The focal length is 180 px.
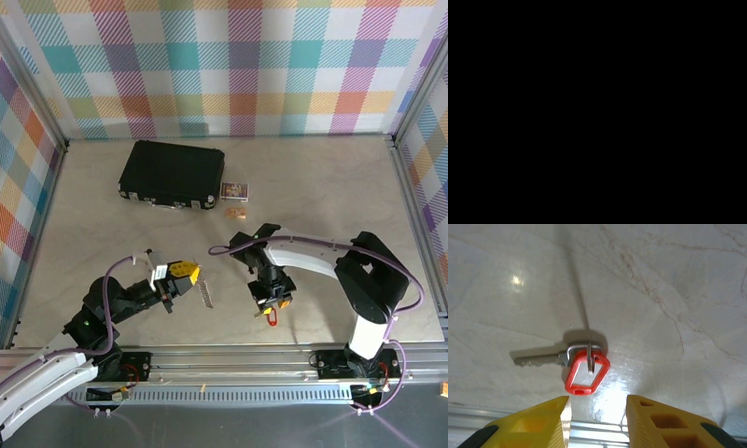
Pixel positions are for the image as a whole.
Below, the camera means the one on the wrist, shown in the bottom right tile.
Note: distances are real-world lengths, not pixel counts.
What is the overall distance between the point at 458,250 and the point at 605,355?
0.270 feet

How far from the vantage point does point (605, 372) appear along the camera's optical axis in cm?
11.7

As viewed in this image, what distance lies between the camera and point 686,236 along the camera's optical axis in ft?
0.21

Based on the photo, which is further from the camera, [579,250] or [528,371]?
[528,371]

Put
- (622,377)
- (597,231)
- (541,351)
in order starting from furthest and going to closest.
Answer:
1. (622,377)
2. (541,351)
3. (597,231)

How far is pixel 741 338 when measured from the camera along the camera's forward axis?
10.2cm

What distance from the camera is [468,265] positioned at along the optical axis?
0.230 ft

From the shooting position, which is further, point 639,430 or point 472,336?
point 472,336

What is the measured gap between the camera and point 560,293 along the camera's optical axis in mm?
80

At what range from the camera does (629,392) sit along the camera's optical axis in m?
0.14

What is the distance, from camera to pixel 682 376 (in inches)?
4.99

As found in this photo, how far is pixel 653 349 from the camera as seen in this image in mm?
107

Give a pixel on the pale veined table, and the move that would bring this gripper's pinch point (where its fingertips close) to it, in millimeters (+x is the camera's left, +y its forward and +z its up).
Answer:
[672,280], offset (-31, -16, 59)

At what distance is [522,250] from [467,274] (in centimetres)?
2.6

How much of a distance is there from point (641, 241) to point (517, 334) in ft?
0.24

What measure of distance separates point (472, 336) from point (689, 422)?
4.20 inches

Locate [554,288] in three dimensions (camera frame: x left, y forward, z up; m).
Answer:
(0.017, 0.078, 0.020)

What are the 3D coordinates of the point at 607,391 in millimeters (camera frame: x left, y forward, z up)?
(-9, 138, -41)
